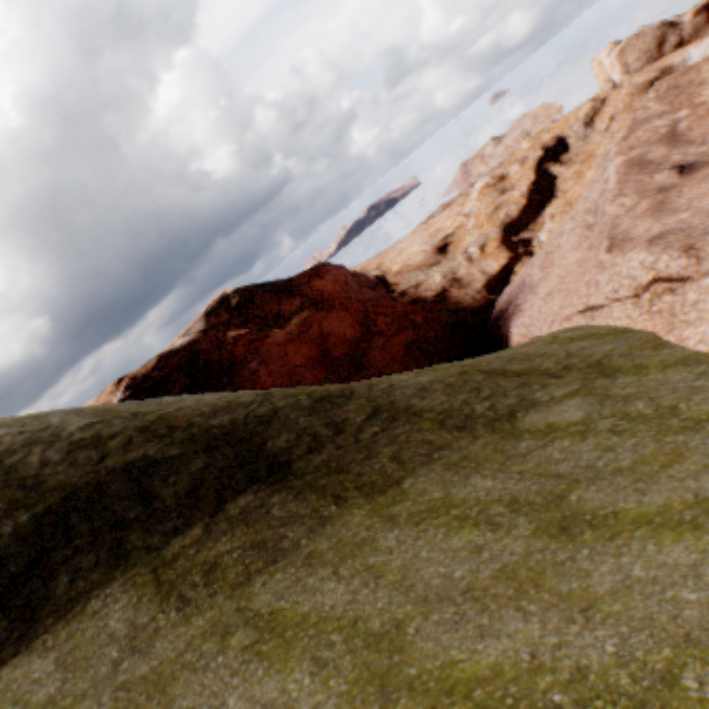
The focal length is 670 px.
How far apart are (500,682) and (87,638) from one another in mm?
6238

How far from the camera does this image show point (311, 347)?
30227mm

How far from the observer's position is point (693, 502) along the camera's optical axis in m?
8.15

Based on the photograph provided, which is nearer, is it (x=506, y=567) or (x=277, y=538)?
(x=506, y=567)

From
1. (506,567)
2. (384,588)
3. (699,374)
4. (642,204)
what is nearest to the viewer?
(506,567)

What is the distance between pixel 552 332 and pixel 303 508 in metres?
12.9

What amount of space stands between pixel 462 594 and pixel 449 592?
0.62 ft

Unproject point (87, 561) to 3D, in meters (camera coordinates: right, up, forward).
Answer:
(-4.55, -3.48, 11.11)

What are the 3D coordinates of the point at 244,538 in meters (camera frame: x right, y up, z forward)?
(-1.84, -2.95, 10.98)

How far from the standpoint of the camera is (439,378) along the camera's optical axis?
54.6 feet

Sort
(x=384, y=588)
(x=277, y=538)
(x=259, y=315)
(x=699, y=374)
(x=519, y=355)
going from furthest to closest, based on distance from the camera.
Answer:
1. (x=259, y=315)
2. (x=519, y=355)
3. (x=699, y=374)
4. (x=277, y=538)
5. (x=384, y=588)

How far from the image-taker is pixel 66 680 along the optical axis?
883 centimetres

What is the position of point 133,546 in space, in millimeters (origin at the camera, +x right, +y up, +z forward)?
(-3802, -3243, 11260)

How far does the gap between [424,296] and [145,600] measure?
1167 inches

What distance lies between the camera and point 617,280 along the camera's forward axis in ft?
63.9

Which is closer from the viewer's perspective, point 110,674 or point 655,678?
point 655,678

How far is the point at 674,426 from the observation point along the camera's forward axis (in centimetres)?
1080

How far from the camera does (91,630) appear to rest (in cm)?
970

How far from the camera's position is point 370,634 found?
7.80 m

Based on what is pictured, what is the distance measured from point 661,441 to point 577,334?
29.8 feet

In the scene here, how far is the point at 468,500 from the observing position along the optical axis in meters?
10.6

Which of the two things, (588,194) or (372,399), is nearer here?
(372,399)

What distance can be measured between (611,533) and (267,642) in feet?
13.8
